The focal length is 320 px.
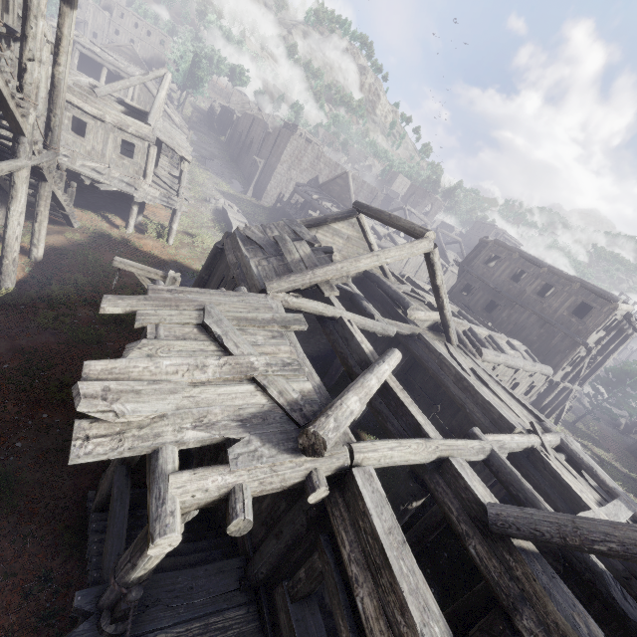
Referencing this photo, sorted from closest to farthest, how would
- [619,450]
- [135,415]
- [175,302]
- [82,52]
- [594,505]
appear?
1. [135,415]
2. [175,302]
3. [594,505]
4. [82,52]
5. [619,450]

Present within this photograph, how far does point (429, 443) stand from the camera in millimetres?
5906

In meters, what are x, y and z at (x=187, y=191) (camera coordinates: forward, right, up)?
(23.55, -9.68, 9.38)

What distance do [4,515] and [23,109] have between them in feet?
33.4

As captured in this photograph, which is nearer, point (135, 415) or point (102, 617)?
point (135, 415)

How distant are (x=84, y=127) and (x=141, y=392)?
98.2ft

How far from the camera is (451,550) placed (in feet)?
37.3

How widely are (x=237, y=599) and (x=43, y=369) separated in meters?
8.81

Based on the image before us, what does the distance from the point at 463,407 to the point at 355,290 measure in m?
5.50

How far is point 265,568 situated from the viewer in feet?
17.3

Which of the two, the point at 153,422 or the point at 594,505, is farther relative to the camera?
the point at 594,505

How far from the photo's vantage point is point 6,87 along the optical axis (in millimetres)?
7754

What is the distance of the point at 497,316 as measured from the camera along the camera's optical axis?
2289 centimetres

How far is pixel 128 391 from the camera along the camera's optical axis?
13.2ft

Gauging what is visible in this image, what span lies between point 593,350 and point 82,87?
34566mm

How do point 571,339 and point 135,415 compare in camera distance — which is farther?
point 571,339

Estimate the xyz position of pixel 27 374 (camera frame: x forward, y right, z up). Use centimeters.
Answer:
(920, -841, -162)

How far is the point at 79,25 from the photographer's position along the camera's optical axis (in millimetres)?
53719

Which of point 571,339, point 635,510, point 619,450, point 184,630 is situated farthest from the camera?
point 619,450

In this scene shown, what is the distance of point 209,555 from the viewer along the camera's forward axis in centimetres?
579

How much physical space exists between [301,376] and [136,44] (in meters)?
81.7

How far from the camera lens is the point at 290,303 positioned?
848cm

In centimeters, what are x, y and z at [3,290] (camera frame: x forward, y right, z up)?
(1109, -1097, 99)
